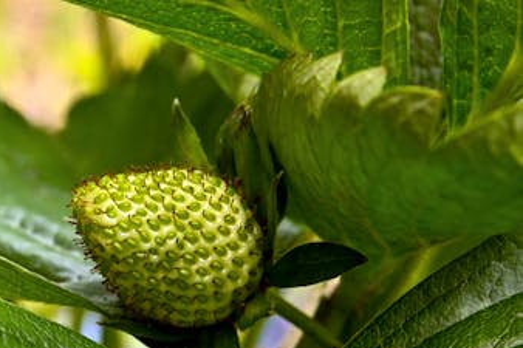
teleop here, will the unripe green strawberry fit between the pads at 3 cm open? Return a boolean.
=> True
